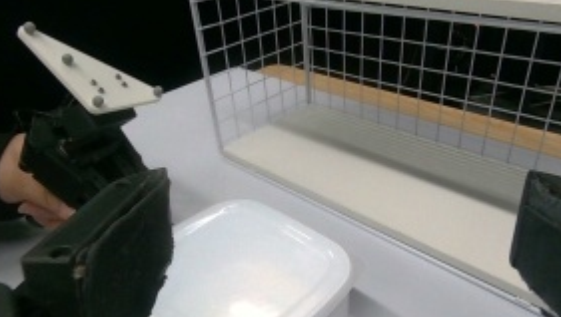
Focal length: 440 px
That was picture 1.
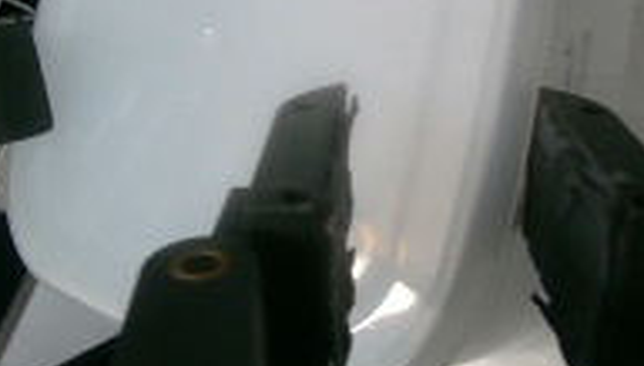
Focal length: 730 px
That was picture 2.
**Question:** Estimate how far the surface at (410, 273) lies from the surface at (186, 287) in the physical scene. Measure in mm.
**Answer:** approx. 42 mm

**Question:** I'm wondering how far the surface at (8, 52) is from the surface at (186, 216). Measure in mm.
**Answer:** approx. 53 mm

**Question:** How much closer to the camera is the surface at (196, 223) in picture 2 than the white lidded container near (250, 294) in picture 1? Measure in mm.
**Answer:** 87 mm

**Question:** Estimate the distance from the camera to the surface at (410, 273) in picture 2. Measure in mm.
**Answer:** approx. 102 mm

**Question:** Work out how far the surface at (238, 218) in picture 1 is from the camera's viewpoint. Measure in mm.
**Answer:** approx. 304 mm

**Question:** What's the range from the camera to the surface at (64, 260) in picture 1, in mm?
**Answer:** approx. 62 mm

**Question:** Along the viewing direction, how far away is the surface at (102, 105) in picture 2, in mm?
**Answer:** approx. 181 mm

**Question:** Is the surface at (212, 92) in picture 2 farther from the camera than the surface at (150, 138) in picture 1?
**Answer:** no

